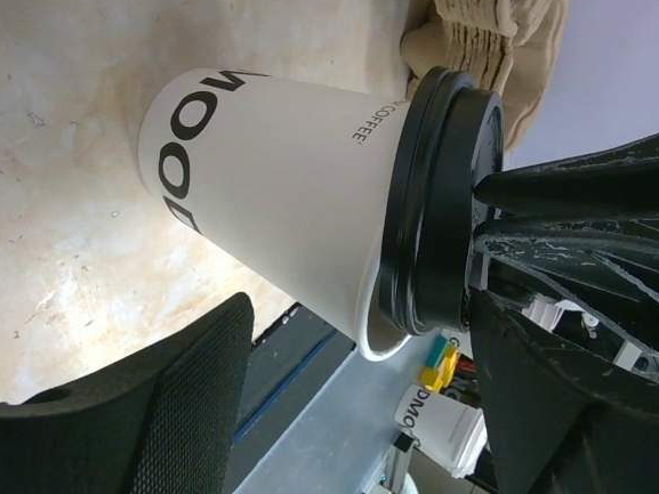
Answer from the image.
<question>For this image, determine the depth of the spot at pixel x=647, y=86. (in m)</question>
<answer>0.598 m.</answer>
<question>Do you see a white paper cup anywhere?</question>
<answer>Yes.</answer>
